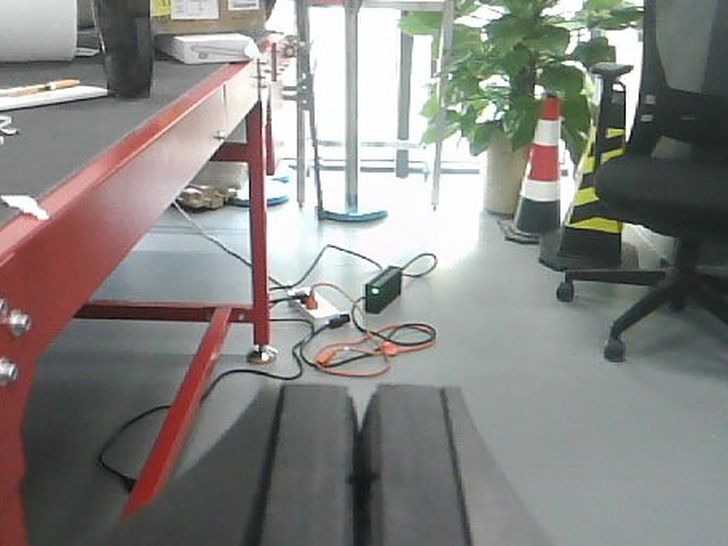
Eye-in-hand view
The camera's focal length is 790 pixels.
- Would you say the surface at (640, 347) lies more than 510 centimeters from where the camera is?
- no
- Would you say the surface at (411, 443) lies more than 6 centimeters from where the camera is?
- yes
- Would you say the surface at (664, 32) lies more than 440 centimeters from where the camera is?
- no
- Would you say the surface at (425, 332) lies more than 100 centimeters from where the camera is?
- yes
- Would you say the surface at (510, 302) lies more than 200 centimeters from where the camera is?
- yes
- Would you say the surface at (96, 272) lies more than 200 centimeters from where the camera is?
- no
